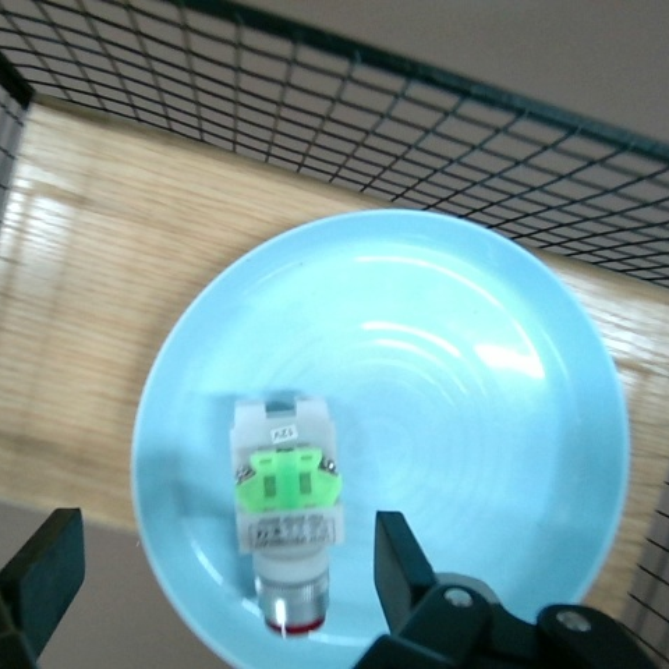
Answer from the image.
To fit around the red button, the fingers should spread 36 mm.
The longest visible dimension of the red button is 86 mm.
Looking at the red button and the plate, the one further back is the plate.
